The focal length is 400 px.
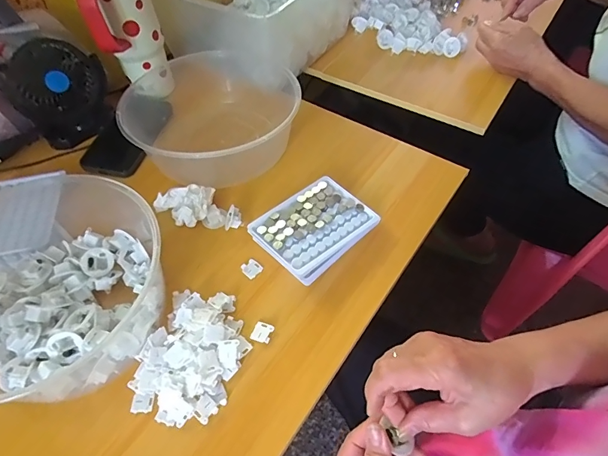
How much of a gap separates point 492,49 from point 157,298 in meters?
0.638

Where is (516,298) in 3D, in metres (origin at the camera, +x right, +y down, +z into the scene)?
(0.481, 0.161, 0.884)

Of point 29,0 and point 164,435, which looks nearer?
point 164,435

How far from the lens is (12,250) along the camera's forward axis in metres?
0.492

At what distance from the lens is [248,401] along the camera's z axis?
0.379 metres

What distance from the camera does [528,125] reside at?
0.668 meters

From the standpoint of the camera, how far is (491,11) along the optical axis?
0.821 meters

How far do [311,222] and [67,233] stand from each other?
0.302 metres

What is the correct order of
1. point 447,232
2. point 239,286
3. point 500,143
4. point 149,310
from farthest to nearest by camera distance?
1. point 447,232
2. point 500,143
3. point 239,286
4. point 149,310

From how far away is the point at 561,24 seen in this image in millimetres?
773

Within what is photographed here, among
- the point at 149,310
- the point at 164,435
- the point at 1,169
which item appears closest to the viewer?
the point at 164,435

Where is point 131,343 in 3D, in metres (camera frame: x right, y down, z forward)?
(-0.169, 0.114, 0.395)

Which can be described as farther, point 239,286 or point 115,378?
point 239,286

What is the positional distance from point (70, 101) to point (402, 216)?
0.510 m

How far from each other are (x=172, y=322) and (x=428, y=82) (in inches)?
24.93

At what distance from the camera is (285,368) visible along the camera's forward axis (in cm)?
39.6

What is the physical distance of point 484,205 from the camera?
76.0 centimetres

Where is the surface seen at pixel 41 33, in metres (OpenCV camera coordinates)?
(-0.357, -0.265, 0.549)

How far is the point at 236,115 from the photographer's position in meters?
0.633

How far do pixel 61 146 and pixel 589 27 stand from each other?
0.991 meters

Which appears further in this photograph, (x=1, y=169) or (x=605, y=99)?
(x=1, y=169)

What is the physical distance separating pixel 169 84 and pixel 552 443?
68.6 cm

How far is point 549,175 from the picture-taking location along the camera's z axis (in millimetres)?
664
